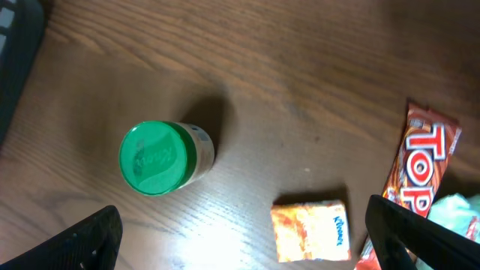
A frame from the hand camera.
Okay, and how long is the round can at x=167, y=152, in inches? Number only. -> 3.7
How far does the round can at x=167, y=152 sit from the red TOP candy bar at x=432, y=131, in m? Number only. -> 0.241
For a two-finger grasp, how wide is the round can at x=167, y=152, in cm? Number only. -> 6.0
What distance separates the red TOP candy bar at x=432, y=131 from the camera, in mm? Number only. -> 224
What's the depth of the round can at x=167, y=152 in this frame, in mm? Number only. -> 207
